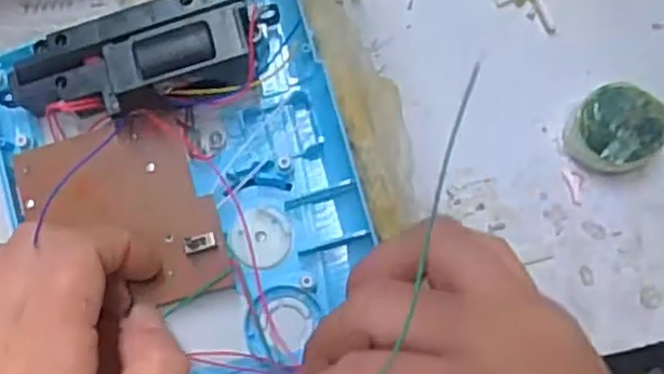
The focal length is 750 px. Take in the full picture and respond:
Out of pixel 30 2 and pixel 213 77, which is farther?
pixel 30 2

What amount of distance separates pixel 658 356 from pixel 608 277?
79.5 centimetres

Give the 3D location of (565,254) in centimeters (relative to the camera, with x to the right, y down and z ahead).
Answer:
(9.1, 2.8, 32.5)

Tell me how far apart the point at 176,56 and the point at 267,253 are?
0.081 m

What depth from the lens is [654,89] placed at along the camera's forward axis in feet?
1.109

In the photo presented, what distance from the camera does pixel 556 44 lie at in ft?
1.119

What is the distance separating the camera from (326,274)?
0.285m

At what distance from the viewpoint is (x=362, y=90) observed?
29.7 cm

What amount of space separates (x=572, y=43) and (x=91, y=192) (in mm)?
208

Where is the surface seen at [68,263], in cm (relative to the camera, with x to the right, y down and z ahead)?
(-8.4, 2.4, 22.9)

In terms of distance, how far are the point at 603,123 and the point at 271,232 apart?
0.448 ft

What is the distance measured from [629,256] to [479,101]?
8.6cm

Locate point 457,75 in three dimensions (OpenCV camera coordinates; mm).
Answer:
(50, -46, 338)

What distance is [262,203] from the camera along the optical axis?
28.8cm

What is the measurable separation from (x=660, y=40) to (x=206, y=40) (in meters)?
0.192

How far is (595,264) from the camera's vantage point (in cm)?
32.5

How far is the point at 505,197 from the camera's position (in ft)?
1.080

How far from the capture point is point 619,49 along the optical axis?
1.122ft

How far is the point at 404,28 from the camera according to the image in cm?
33.9
